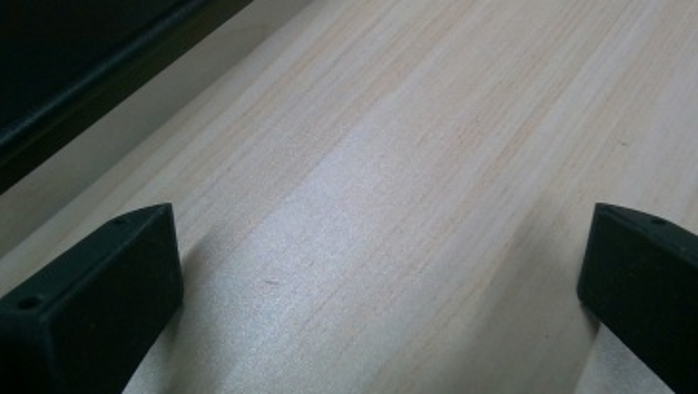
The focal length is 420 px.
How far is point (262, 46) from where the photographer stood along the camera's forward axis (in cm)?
16.9

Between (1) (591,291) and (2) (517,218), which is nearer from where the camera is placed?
(1) (591,291)

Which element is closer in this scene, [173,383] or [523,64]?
[173,383]

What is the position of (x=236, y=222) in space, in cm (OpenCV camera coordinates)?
(-3.9, 0.9, 14.1)

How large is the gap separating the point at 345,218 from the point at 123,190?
0.080m

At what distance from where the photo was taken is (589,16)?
178 millimetres

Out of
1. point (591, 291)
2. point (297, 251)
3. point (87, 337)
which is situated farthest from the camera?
point (297, 251)

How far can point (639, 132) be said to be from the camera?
0.511 ft

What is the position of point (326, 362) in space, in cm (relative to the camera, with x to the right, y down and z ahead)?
(-0.7, 4.9, 12.4)

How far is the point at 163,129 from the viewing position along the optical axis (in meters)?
0.155

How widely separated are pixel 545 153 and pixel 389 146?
0.057m

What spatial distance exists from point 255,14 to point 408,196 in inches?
4.10

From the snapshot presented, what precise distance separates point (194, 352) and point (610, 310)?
11.0cm

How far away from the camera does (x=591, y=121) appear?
15.7 cm

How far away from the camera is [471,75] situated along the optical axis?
165 millimetres

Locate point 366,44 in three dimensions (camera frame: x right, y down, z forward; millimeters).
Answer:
(7, -62, 170)

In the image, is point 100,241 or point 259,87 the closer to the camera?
point 100,241

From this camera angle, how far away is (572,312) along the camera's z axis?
5.14 inches

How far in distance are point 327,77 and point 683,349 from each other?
0.134 metres

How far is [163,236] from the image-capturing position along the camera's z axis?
0.088 metres

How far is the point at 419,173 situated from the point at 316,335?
0.065 metres

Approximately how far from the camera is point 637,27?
0.176 m

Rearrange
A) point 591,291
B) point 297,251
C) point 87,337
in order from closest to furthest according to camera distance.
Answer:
point 87,337, point 591,291, point 297,251
